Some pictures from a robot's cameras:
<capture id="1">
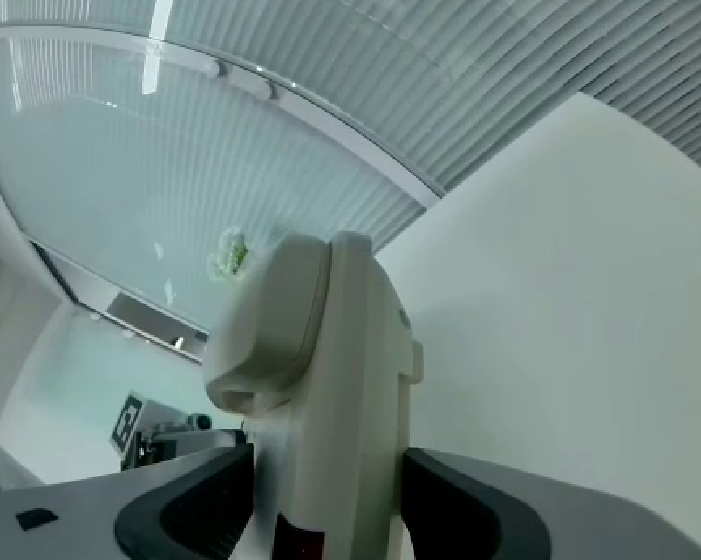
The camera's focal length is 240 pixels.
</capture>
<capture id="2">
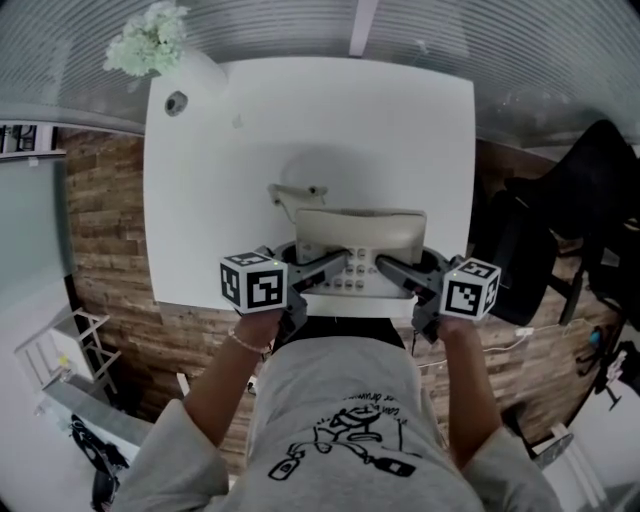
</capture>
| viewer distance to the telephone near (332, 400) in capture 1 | 70 mm |
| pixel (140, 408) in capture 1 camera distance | 155 mm |
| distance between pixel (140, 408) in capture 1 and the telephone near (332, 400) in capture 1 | 218 mm |
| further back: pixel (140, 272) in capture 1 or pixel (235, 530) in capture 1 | pixel (140, 272) in capture 1 |
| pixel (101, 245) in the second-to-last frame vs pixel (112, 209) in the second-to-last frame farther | pixel (101, 245) in the second-to-last frame |
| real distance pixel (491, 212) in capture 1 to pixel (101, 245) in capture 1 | 1183 mm |
